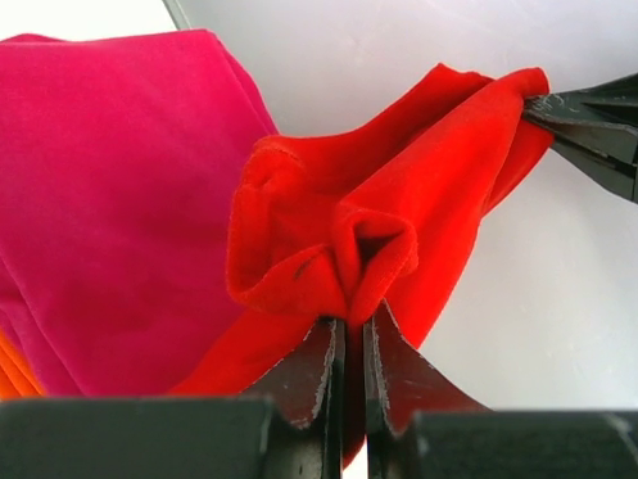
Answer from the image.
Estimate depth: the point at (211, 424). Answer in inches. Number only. 1.3
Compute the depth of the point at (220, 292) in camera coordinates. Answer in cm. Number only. 28.2
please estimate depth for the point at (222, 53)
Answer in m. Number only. 0.363
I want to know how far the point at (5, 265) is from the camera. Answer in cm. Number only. 20.9
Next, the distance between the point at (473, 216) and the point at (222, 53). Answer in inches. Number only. 9.7
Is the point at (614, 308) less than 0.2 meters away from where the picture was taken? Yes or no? No.
